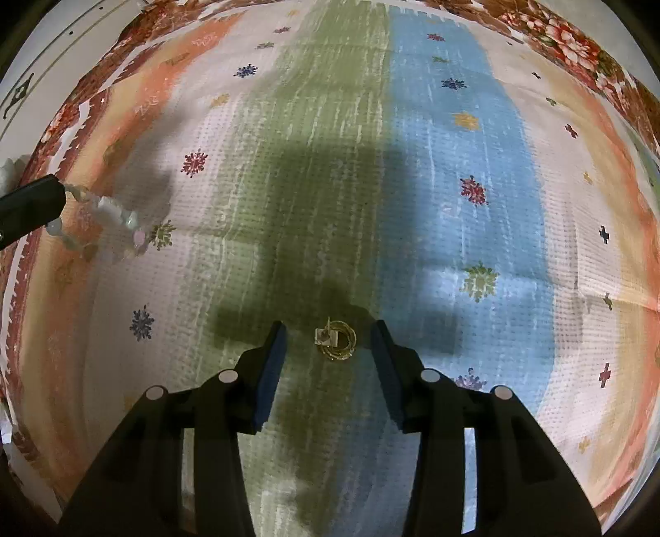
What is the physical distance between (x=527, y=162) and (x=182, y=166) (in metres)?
0.256

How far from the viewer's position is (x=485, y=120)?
0.478ft

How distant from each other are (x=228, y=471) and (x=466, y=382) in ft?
0.374

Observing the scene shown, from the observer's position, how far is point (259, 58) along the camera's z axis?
0.184 m

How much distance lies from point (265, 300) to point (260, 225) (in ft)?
0.134

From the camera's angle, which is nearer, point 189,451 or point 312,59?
point 189,451

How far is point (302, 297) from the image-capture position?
0.124 meters

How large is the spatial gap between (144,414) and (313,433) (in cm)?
8.1

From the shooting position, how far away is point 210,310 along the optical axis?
4.89 inches

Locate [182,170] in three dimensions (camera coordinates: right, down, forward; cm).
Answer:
(-10.6, -7.0, 15.0)

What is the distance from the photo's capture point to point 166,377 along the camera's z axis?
11.5cm

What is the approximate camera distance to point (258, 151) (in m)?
0.148

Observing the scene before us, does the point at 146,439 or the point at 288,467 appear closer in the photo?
the point at 146,439

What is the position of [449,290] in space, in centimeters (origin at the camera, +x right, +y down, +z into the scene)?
(6.1, 1.2, 11.9)

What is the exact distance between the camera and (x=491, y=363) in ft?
0.350

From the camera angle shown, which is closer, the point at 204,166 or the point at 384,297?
the point at 384,297

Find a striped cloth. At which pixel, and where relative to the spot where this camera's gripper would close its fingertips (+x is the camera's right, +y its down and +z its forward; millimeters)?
(454, 174), offset (76, -94, 6)

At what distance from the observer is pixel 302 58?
17.8cm
